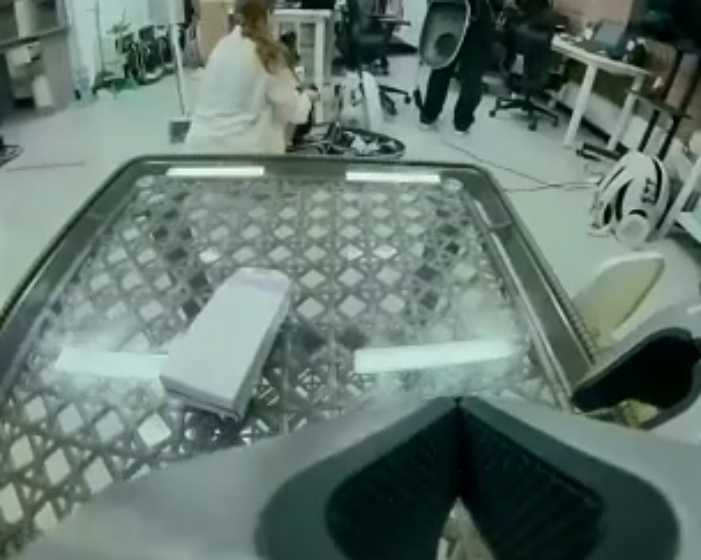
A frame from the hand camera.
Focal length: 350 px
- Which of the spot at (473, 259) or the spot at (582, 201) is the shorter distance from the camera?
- The spot at (473, 259)
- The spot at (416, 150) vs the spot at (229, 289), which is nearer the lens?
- The spot at (229, 289)
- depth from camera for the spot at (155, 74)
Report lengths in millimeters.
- About 3039 mm
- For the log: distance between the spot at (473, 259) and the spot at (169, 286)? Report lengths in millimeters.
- About 350 mm
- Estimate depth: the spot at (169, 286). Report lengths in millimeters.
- About 380 mm
